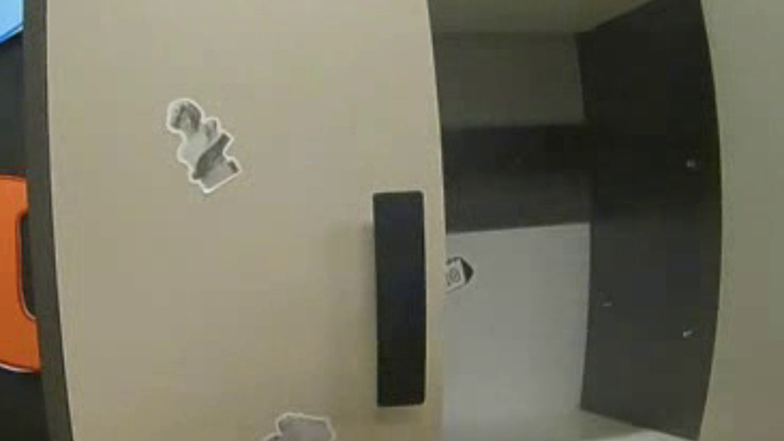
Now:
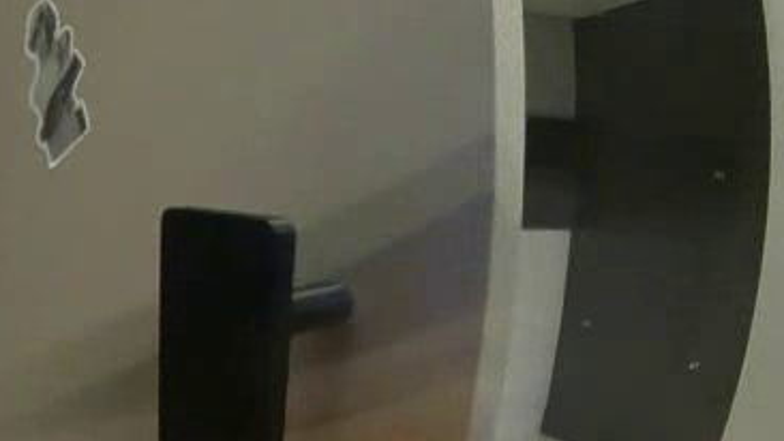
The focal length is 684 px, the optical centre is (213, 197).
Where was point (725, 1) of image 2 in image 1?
[684, 10]
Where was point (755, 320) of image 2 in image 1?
[724, 289]
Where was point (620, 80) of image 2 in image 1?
[616, 86]
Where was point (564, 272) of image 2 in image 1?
[586, 261]
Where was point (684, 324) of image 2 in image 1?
[678, 298]
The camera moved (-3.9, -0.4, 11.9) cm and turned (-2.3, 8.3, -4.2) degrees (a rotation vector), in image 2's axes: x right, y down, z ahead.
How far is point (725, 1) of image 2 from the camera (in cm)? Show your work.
Same point in image 1: (684, 10)
Lens distortion: too large to triangulate
Depth ≈ 36.1 cm
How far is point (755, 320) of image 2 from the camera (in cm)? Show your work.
Same point in image 1: (724, 289)
Lens distortion: too large to triangulate
Depth ≈ 33.1 cm
